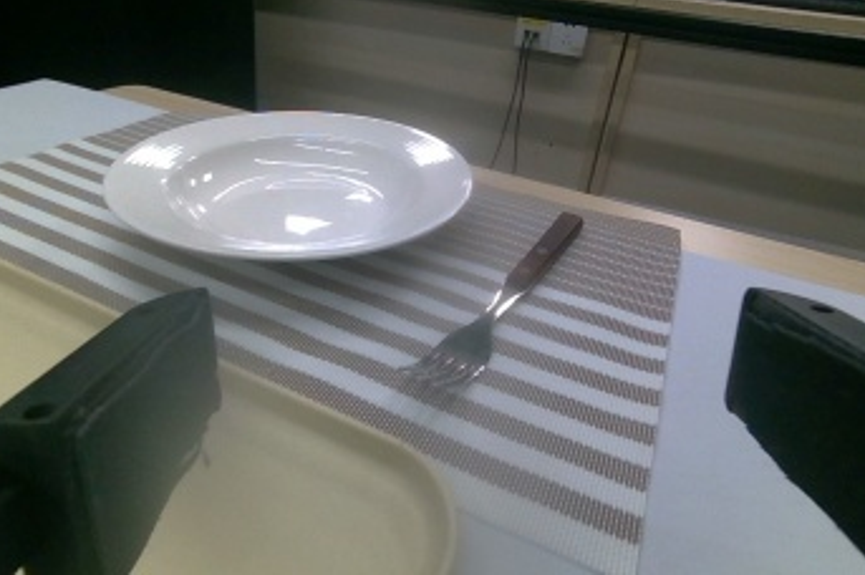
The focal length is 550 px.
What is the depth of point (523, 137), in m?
1.497
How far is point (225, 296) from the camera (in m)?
0.274
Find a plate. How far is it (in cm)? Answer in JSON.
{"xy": [268, 185], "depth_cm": 37.0}
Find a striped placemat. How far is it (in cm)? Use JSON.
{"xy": [535, 440], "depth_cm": 21.2}
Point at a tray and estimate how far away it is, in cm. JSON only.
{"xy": [311, 498], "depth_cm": 17.9}
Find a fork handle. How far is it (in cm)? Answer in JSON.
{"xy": [558, 238], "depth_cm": 33.4}
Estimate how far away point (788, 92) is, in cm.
123.6
